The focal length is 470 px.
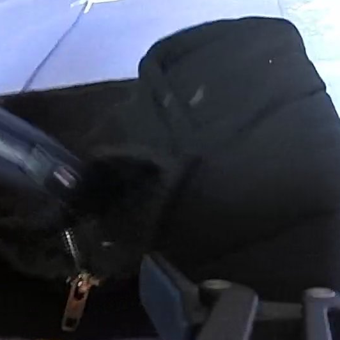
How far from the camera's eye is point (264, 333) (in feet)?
0.29

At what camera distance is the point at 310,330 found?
80mm

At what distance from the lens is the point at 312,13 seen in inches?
18.76

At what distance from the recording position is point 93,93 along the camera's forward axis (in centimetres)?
34.6

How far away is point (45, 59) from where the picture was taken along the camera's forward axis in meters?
0.53

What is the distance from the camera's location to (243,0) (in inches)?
21.59

